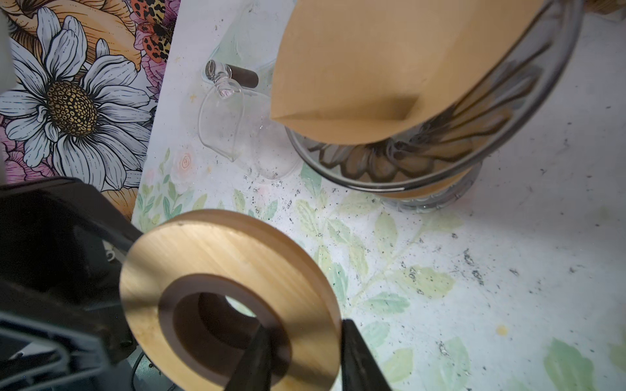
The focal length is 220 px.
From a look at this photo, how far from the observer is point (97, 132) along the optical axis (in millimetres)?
523

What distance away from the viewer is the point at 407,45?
114 mm

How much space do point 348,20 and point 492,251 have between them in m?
0.216

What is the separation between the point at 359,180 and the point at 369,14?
0.077 metres

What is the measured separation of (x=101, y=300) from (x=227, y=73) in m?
0.263

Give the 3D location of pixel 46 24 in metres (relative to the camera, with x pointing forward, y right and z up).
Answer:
(0.429, -0.507, 0.336)

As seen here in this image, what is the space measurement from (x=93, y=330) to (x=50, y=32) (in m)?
0.675

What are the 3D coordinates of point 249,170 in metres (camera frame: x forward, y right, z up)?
(0.368, -0.097, 0.057)

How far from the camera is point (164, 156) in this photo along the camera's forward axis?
50.9 cm

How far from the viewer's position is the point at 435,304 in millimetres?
219

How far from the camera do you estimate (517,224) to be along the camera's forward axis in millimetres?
195

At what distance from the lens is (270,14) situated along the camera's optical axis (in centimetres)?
38.0

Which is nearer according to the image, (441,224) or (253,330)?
(253,330)

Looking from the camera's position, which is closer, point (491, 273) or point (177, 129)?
point (491, 273)

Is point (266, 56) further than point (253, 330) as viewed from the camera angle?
Yes

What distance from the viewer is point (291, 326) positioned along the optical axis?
8.0 cm

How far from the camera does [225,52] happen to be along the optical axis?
17.03 inches
